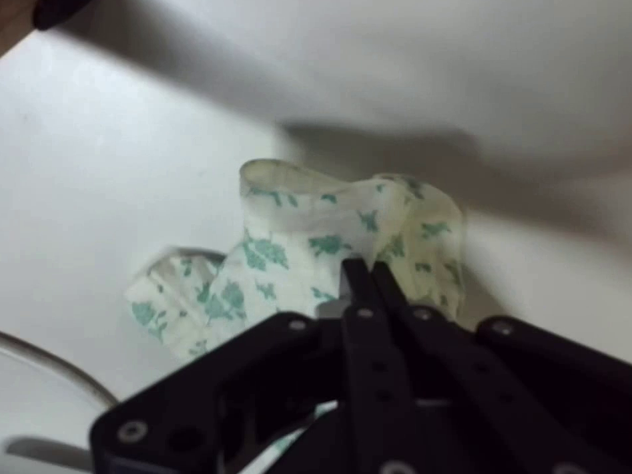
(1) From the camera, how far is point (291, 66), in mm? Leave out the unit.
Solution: 196
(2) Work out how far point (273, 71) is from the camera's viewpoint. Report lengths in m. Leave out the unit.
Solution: 0.197
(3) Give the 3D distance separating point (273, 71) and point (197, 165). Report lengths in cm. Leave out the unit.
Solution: 5.3
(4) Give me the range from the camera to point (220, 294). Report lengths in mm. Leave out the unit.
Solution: 216
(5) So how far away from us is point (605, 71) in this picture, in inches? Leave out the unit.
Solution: 7.9
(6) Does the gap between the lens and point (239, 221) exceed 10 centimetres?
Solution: yes
